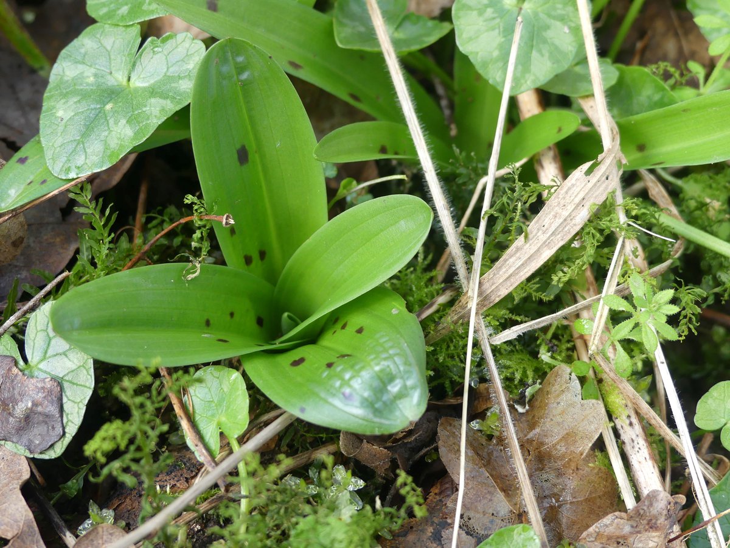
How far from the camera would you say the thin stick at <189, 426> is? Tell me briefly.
Close to 168mm.
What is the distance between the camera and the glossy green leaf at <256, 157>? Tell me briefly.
180mm from the camera.
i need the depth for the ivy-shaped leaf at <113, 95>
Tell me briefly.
Maybe 195mm.
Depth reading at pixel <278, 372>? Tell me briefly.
It's roughly 162mm from the lens.
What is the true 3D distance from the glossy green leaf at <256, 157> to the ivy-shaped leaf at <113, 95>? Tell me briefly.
approx 43mm
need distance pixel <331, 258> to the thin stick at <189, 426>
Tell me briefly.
About 46mm apart.
